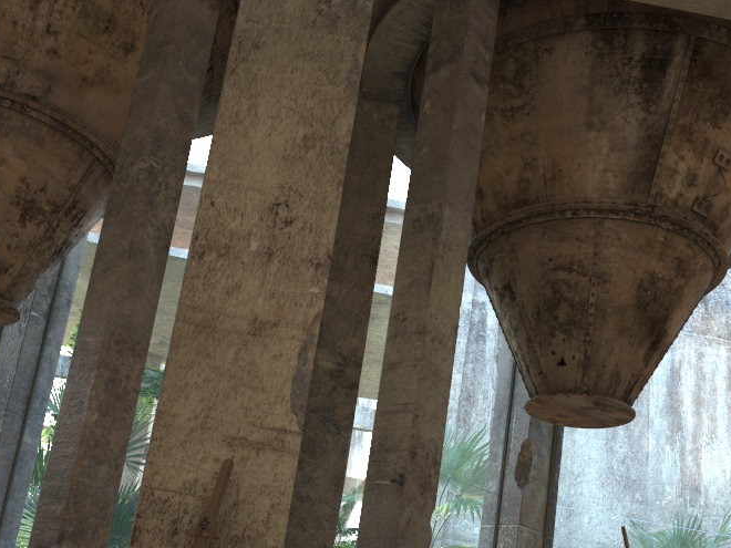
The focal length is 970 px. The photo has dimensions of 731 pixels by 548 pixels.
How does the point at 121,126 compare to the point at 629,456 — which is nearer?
the point at 121,126

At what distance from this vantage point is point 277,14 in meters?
4.86

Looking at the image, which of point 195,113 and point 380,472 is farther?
point 195,113

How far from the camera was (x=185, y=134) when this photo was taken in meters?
6.35

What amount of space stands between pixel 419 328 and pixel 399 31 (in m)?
3.09

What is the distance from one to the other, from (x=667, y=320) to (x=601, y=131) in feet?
4.78

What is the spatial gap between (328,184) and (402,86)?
436 cm

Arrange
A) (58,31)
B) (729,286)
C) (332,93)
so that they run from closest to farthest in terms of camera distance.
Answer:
(332,93), (58,31), (729,286)

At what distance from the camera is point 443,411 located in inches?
231

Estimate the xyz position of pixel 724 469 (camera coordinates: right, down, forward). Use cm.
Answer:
(1829, 997, 4972)

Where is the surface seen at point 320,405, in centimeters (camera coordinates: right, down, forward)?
(-36, 106, 779)

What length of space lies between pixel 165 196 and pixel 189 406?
2.38 meters

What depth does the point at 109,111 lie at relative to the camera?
24.0 ft

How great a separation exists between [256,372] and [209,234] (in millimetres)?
671

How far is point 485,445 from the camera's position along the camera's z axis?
150ft

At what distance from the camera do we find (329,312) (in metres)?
8.09

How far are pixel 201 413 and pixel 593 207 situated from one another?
13.2ft

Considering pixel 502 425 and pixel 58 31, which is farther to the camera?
pixel 502 425

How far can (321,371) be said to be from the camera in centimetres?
789

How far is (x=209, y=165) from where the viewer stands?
450 cm

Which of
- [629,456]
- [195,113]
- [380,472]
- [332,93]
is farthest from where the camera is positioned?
[629,456]

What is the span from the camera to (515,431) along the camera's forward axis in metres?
10.0

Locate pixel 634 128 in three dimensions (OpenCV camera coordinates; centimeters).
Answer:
(186, -98, 715)
